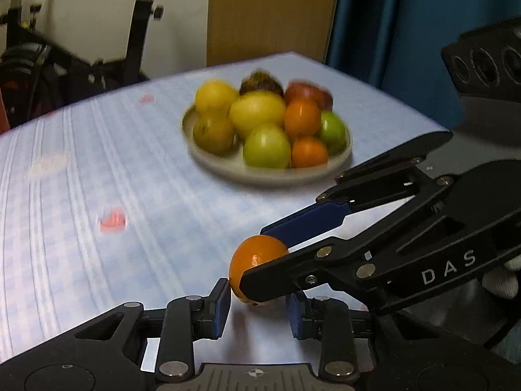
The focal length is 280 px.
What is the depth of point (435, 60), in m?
0.410
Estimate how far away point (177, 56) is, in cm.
109.9
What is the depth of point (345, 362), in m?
0.064
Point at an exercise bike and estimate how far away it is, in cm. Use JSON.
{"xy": [41, 78], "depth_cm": 74.4}
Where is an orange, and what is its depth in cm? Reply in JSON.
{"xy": [310, 152], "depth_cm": 24.1}
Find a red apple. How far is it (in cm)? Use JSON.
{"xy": [299, 89], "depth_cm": 28.6}
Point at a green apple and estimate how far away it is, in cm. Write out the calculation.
Position in the image: (266, 147)
Opposite edges: (244, 144), (290, 147)
Span in the image = √((290 − 244)² + (147 − 144)²) = 46 px
Real span ≈ 4.0 cm
Distance = focal length × real span / span in the image = 280 × 4.0 / 46 = 24.3 cm
